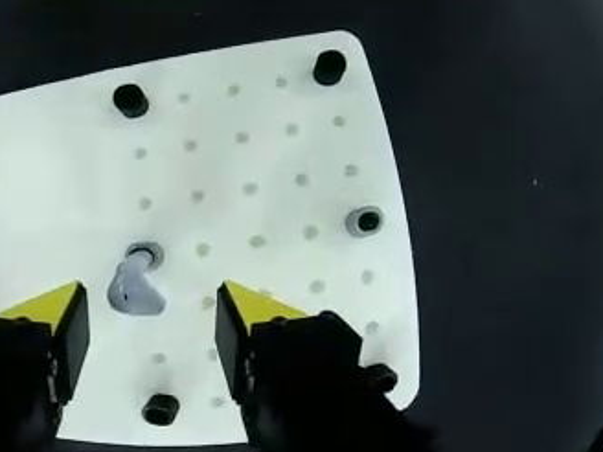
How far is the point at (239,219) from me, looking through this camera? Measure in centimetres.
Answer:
The depth is 14.2 cm.
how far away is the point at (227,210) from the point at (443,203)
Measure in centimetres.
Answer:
Best guess: 9.1 cm.
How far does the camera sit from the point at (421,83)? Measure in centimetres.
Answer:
The point at (421,83) sits about 16.3 cm away.
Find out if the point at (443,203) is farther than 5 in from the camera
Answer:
yep
